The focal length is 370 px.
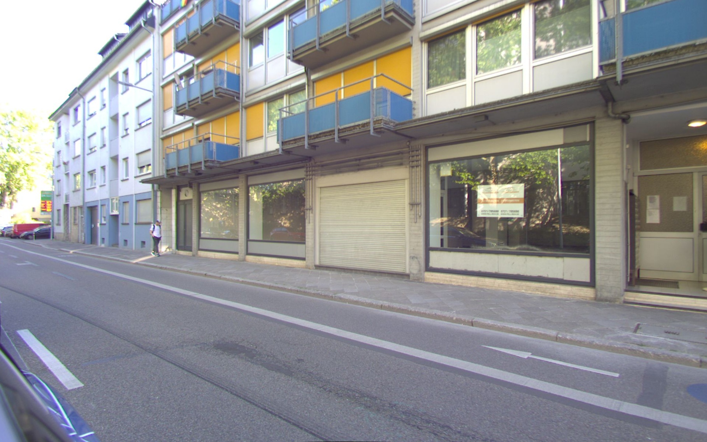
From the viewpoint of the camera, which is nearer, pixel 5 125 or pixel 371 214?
pixel 371 214

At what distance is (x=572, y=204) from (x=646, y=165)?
12.1m

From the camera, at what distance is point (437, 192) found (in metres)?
9.55

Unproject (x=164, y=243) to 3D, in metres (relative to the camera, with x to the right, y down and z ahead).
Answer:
(-9.96, 1.24, 19.96)

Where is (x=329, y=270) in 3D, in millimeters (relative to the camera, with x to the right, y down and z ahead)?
(-572, 1525, 11438)

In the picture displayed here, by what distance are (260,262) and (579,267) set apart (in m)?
10.3

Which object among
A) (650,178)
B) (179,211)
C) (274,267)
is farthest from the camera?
(179,211)

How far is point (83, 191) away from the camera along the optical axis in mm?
30635

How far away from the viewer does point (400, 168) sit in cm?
975

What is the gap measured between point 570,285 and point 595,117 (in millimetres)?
3129

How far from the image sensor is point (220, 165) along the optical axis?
45.6 feet

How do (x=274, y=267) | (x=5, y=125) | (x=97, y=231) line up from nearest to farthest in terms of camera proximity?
(x=274, y=267), (x=97, y=231), (x=5, y=125)

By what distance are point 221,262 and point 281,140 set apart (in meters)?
6.41

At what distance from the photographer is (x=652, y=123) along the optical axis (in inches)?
284

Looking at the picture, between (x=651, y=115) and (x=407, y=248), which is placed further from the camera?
(x=407, y=248)

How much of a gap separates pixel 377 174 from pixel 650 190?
630 cm

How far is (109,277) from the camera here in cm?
1166

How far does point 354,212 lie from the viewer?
1086 cm

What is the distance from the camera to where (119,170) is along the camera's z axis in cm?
2437

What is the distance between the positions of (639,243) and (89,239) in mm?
35425

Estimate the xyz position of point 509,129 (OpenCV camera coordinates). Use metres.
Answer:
(3.44, -1.88, 7.83)

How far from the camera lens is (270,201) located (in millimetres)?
20294

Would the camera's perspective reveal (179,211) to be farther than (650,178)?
Yes
